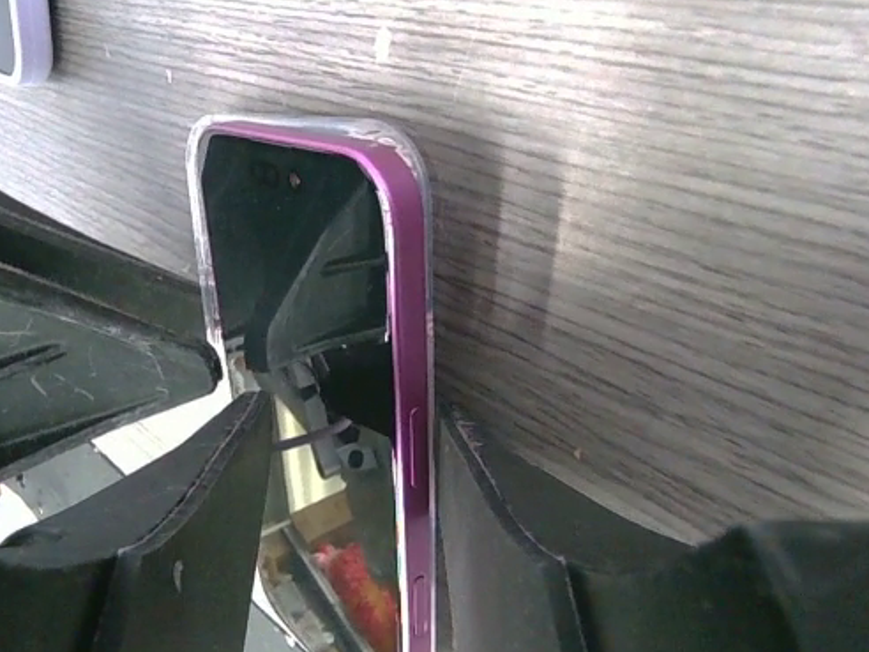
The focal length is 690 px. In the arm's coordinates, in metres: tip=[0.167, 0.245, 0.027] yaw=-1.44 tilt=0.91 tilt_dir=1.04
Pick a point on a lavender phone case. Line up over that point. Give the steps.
Lavender phone case: pixel (382, 151)
Where the gripper would land: (357, 416)
Gap right in the image ≈ 0.008 m
Gap up in the image ≈ 0.058 m
Image right, in the arm's axes = (cos(yaw), sin(yaw)) = (cos(-1.44), sin(-1.44)) = (0.130, -0.991)
Image up, in the arm's axes = (-sin(yaw), cos(yaw)) = (0.991, 0.130)
Move = gap right × image right + gap up × image up = 0.008 × (0.130, -0.991) + 0.058 × (0.991, 0.130) = (0.059, 0.000) m
Goal = tip + move = (0.167, 0.245) + (0.059, 0.000) = (0.226, 0.245) m
Distance to move = √(0.059² + 0.000²) = 0.059 m
Lined up before moving (within 0.02 m)? 0.059 ≥ 0.02, so no
